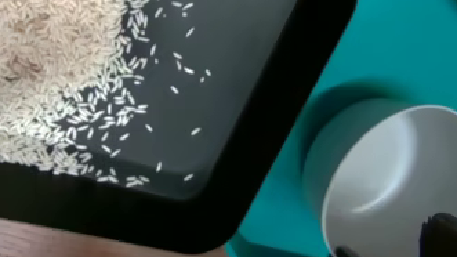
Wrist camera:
How much space is there between your fingertips and the teal tray located at column 423, row 54? A rough figure will do. Reply in plain English.
Answer:
The teal tray located at column 423, row 54 lies roughly 27 cm from the fingertips.
How far must I push the gripper forward so the fingertips line up with the black tray located at column 267, row 33? A rough figure will do. Reply in plain English.
Answer:
The forward offset of the black tray located at column 267, row 33 from the gripper's fingertips along the tool axis is 18 cm.
For alignment with the black tray located at column 267, row 33, would you move the gripper left or right? Reply in plain English.
Answer:
The black tray located at column 267, row 33 is positioned to the gripper's right.
